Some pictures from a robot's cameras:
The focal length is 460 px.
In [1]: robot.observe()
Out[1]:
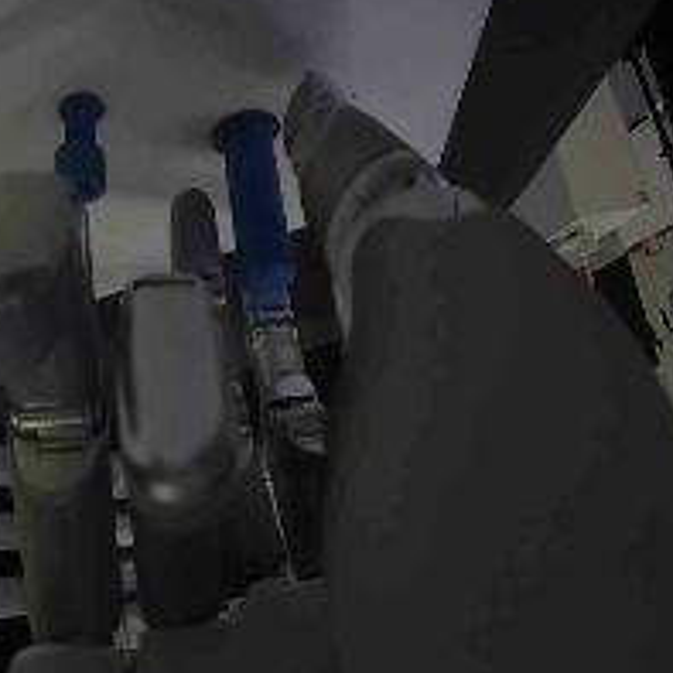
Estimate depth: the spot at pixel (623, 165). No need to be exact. 151 cm
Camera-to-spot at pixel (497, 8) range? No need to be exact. 12 cm
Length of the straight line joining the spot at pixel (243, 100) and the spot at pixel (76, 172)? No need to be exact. 5 cm
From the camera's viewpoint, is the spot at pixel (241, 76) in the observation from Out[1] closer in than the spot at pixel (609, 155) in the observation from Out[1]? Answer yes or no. yes
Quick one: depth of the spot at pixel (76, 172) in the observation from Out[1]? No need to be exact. 10 cm
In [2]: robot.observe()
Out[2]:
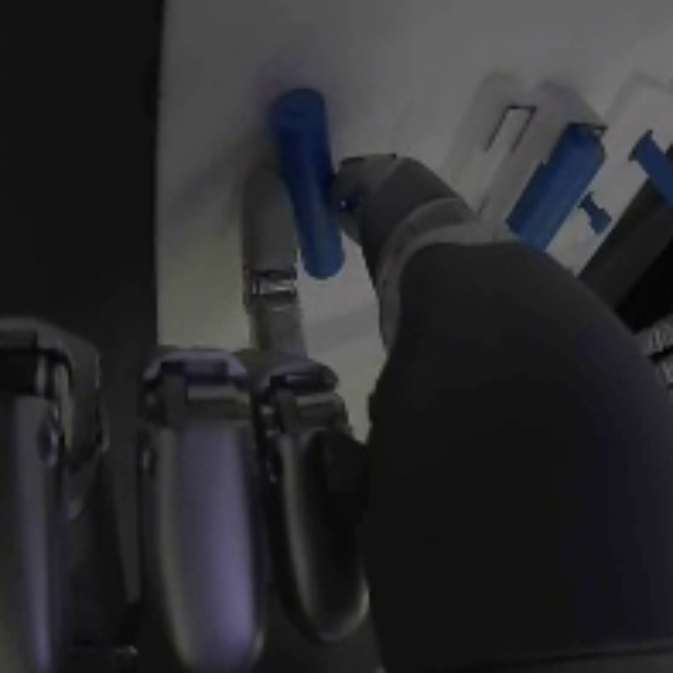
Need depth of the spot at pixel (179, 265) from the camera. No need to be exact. 14 cm
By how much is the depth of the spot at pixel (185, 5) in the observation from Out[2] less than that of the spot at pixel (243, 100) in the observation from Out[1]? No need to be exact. 4 cm
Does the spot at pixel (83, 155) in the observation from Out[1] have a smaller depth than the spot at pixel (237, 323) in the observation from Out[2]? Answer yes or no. yes
